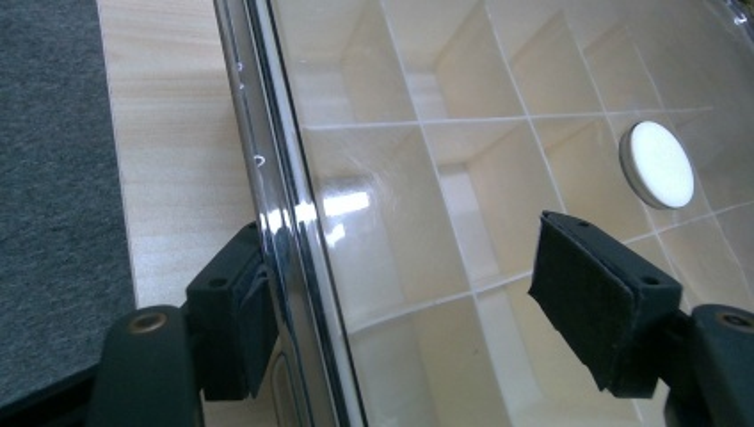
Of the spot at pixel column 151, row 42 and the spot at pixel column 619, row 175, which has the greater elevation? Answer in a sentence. The one that's higher is the spot at pixel column 619, row 175.
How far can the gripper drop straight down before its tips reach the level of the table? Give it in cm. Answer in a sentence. The tool tip's height over the table is 5.7 centimeters.
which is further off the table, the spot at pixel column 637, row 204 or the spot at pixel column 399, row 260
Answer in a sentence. The one that's higher is the spot at pixel column 637, row 204.
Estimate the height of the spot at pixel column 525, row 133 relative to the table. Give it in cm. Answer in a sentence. The spot at pixel column 525, row 133 is 3.7 centimeters above the table.
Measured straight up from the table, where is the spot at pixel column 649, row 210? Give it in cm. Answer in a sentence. Measured up from the table, the spot at pixel column 649, row 210 is at 3.5 centimeters.
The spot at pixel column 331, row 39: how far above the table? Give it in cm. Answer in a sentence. Measured up from the table, the spot at pixel column 331, row 39 is at 1.6 centimeters.
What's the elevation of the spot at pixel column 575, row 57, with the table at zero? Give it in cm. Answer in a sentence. The spot at pixel column 575, row 57 is 3.4 centimeters above the table.
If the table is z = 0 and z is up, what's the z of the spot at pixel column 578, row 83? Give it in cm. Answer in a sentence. Measured up from the table, the spot at pixel column 578, row 83 is at 3.0 centimeters.
